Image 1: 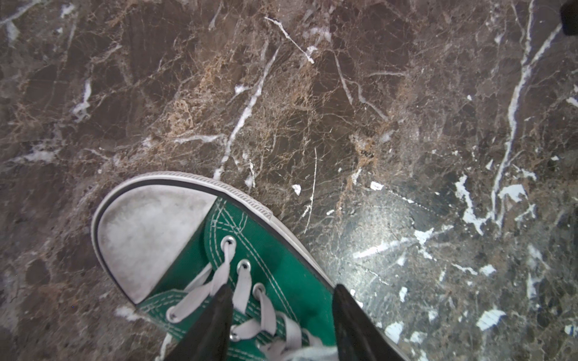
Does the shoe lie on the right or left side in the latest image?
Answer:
left
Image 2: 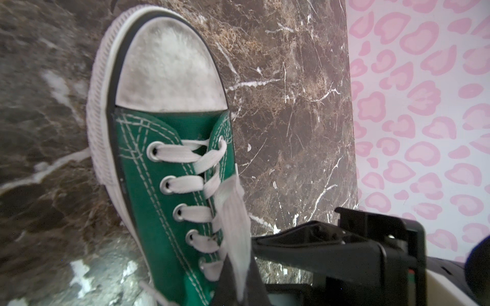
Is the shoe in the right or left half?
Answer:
left
